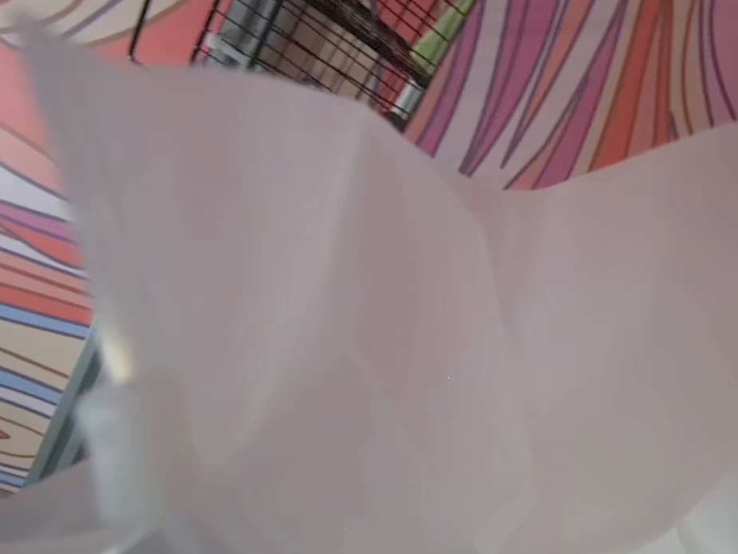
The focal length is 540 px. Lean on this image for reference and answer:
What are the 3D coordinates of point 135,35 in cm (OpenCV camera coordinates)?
(-14.5, -14.6, 41.6)

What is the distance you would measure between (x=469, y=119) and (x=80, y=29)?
0.26 m

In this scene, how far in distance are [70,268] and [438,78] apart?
32.7 centimetres

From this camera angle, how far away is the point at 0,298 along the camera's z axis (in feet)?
1.72

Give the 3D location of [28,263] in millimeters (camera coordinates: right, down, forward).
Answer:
(-258, -6, 505)

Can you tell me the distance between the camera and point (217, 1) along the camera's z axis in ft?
1.31

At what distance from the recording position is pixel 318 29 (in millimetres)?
398

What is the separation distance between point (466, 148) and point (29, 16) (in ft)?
0.97

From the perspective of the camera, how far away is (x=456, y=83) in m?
0.43

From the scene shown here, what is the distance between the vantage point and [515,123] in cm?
42.9

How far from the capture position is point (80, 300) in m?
0.52

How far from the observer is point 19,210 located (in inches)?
19.05

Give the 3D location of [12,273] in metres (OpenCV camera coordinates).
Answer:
(-0.273, 0.001, 0.511)

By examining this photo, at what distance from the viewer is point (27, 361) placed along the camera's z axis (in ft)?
1.81

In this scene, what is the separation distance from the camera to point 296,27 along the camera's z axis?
40.4 cm
